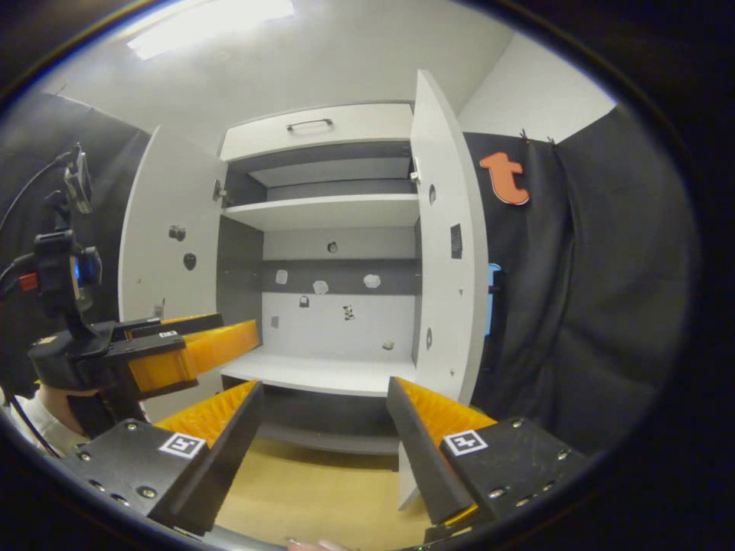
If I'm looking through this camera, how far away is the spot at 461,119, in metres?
About 1.404 m.

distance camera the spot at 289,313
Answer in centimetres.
Depth: 80.0 cm.

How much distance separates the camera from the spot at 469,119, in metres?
About 1.292 m.

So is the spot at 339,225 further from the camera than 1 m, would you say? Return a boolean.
false

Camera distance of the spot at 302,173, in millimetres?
Roughly 667 mm.

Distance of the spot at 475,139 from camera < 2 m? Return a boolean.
true

